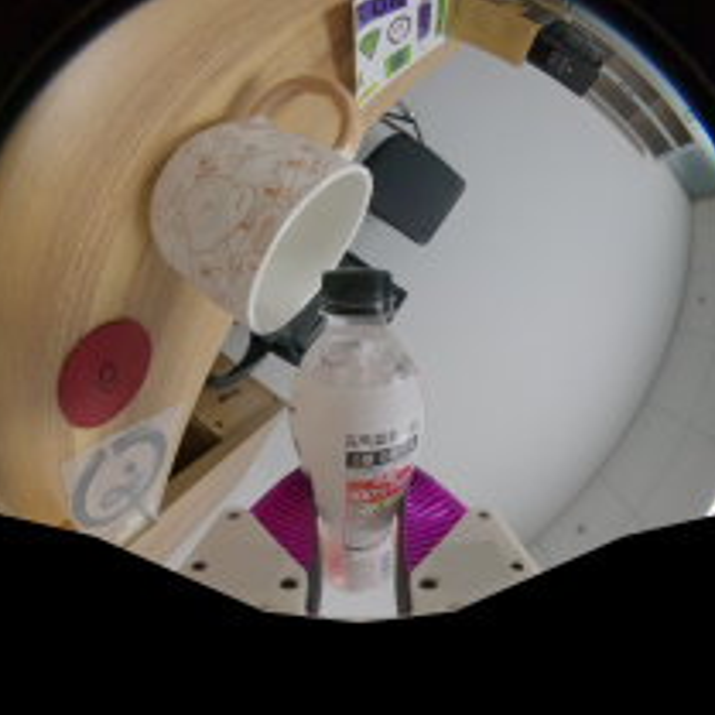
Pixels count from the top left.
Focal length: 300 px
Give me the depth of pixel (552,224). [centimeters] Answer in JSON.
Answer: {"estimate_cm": 118.6}
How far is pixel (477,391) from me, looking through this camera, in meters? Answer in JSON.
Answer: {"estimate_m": 1.393}
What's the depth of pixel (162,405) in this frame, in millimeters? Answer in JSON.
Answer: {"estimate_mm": 243}
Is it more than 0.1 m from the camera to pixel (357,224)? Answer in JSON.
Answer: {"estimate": true}
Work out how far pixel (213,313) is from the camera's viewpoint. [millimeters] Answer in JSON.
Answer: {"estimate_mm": 245}
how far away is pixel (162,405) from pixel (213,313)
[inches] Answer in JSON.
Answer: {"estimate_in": 4.2}
